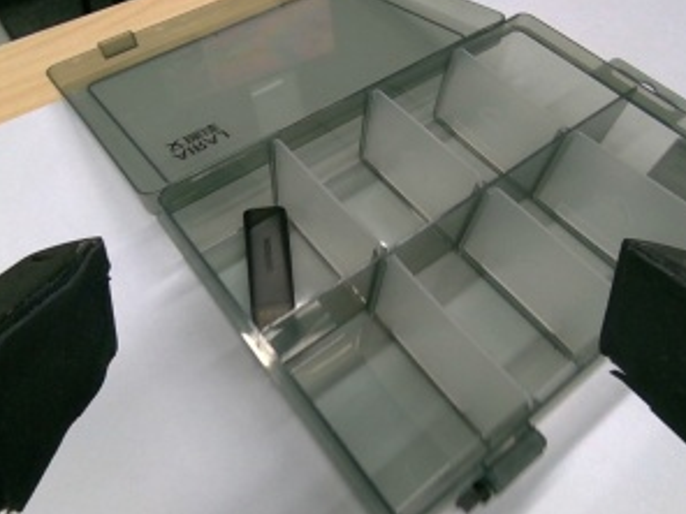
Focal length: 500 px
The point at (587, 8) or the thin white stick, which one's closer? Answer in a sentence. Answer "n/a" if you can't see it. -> n/a
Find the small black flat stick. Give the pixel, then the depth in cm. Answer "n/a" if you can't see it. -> (267, 262), 19.5 centimetres
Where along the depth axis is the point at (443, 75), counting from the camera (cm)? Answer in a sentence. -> It's 23.2 centimetres away.
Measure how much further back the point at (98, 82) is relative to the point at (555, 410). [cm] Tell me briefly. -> Around 6.8 centimetres, I think.
